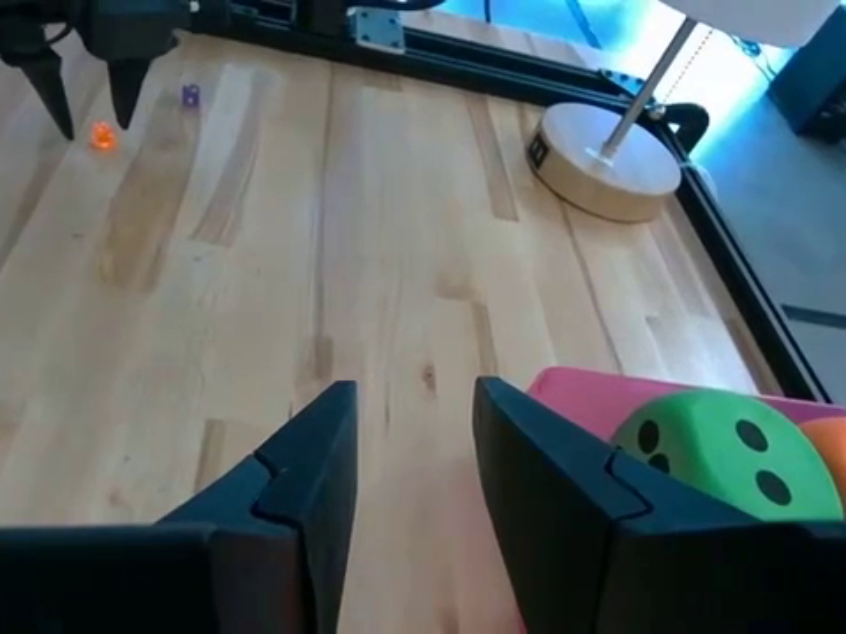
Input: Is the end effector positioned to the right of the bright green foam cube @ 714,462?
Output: No.
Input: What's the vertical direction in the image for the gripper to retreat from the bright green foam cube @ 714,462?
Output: Up.
